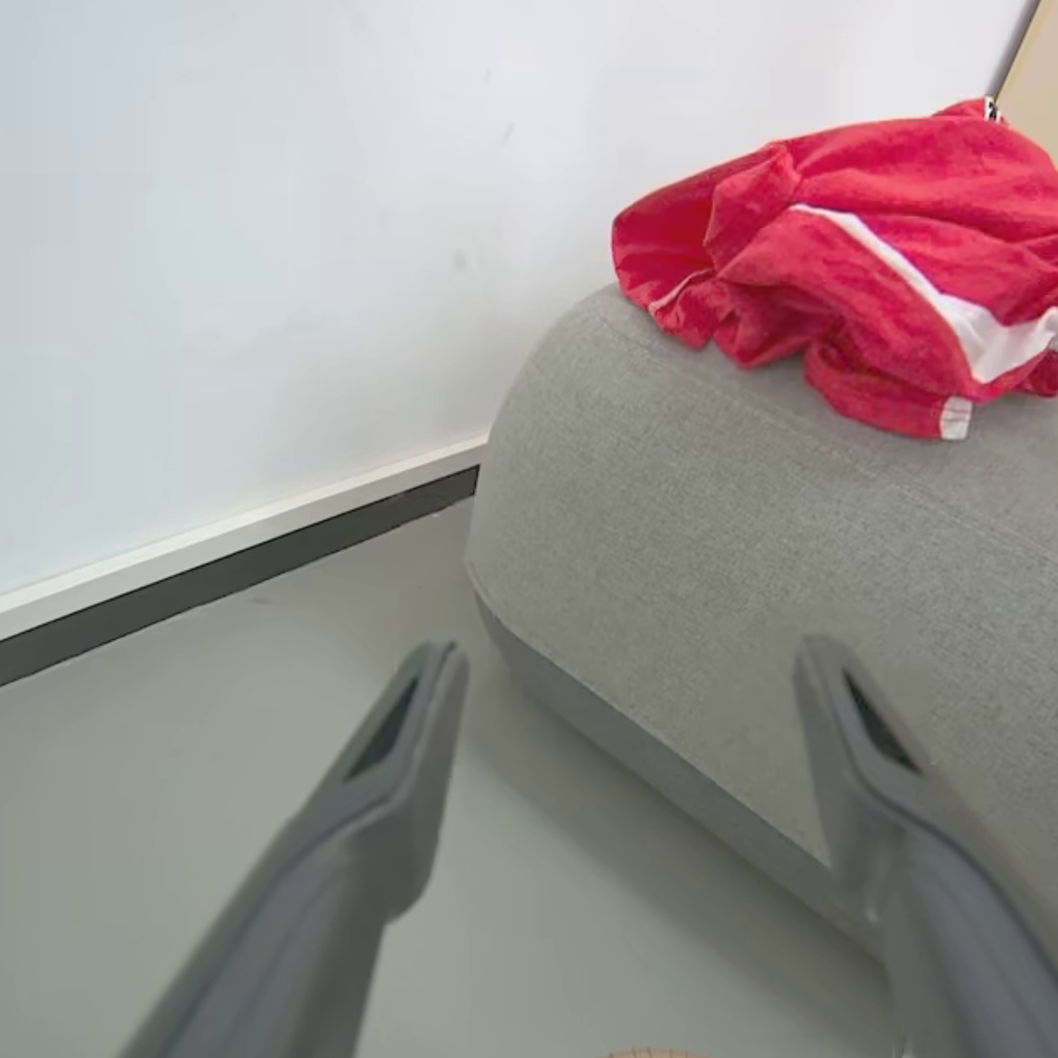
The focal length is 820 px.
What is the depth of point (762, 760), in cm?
47.4
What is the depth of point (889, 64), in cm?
110.6
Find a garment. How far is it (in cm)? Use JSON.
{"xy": [887, 250], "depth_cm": 36.2}
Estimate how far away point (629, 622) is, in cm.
49.5
